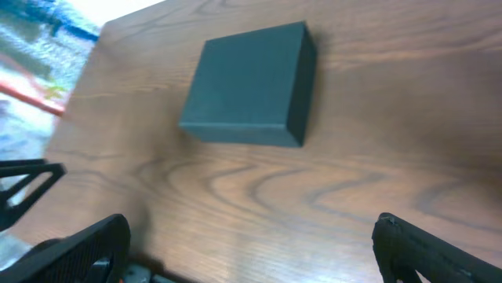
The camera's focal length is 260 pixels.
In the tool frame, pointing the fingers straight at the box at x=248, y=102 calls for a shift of 3 mm to the left and 38 mm down.
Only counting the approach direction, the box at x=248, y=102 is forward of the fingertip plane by 304 mm.
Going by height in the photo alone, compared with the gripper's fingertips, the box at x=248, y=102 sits higher.
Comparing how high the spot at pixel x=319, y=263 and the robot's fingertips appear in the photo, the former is lower.
